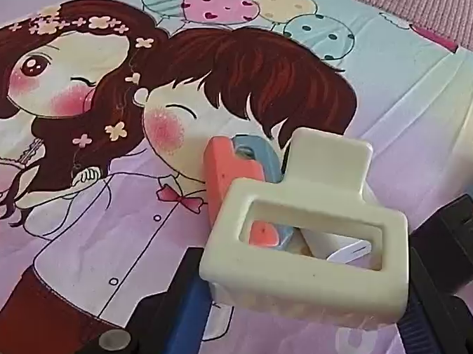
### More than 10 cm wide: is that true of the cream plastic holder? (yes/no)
No

